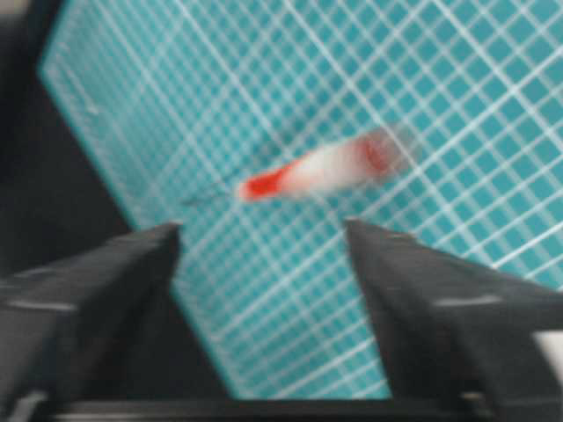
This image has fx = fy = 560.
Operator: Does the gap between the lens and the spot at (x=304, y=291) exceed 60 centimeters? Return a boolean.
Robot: False
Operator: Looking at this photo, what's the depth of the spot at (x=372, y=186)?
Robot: Roughly 25.9 centimeters
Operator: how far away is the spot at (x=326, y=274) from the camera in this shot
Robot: Roughly 28.9 centimeters
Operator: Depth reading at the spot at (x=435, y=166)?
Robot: Roughly 23.7 centimeters
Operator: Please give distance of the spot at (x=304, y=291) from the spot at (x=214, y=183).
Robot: Roughly 8.3 centimeters
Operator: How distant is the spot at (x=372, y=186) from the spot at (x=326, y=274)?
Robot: Roughly 5.6 centimeters
